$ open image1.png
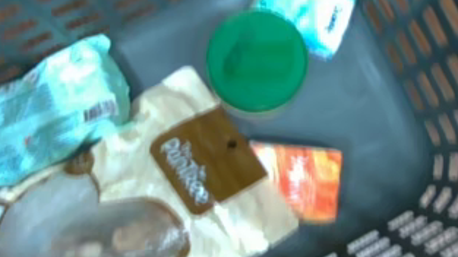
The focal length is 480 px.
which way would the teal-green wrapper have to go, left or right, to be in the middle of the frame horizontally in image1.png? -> Right.
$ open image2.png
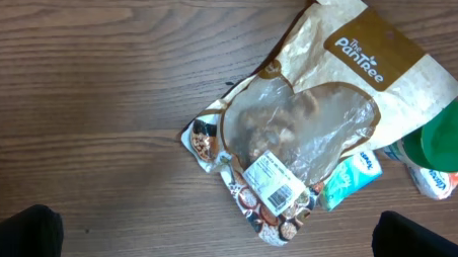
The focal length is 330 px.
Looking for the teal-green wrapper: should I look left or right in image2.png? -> Right.
